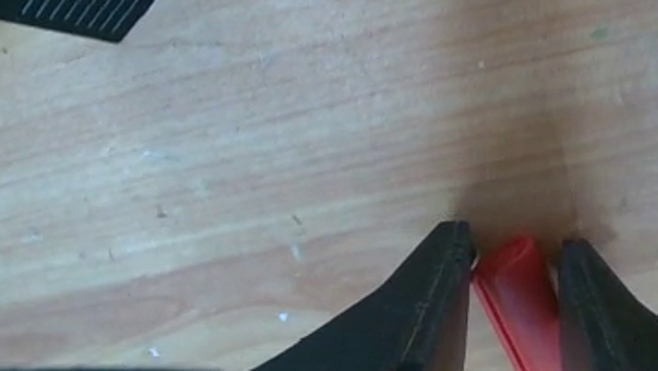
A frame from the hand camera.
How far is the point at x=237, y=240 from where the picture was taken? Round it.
16 cm from the camera.
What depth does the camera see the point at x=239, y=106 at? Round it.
It's 15 cm away.
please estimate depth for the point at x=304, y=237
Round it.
The depth is 16 cm.
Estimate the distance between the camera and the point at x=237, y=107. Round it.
15 cm from the camera.
